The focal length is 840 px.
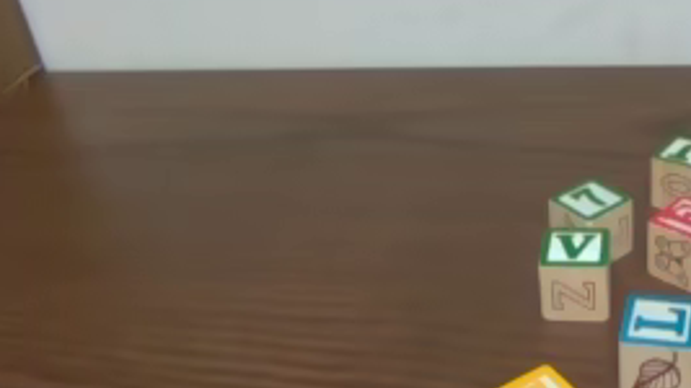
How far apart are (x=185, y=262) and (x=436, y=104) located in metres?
0.21

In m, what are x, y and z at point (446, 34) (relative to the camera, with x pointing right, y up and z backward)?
(0.076, 0.119, -0.629)

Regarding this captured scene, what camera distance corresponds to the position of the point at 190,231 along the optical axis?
0.49m

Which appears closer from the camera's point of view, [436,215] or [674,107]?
[436,215]

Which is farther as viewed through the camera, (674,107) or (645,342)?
(674,107)

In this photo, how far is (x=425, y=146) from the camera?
1.754ft

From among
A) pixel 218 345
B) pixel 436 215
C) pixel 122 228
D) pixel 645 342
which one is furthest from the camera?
pixel 122 228

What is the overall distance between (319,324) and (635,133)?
0.776 feet

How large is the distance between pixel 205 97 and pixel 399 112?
0.16 metres

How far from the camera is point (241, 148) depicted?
0.58m

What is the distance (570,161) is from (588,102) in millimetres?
84

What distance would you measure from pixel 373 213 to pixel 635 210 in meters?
0.14

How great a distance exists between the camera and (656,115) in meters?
0.52

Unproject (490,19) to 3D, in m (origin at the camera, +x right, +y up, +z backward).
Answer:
(0.107, 0.129, -0.611)

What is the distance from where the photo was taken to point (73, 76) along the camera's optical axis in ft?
2.46

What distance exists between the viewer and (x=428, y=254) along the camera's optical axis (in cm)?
43.0

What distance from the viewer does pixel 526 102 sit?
0.56 metres

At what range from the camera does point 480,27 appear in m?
0.62

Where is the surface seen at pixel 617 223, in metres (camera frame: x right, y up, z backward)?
(0.128, -0.014, -0.383)

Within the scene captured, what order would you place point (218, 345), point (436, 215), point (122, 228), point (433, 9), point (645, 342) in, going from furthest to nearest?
1. point (433, 9)
2. point (122, 228)
3. point (436, 215)
4. point (218, 345)
5. point (645, 342)

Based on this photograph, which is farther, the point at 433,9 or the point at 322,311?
the point at 433,9

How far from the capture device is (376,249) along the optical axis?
1.448ft

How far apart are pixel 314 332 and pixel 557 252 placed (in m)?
0.12
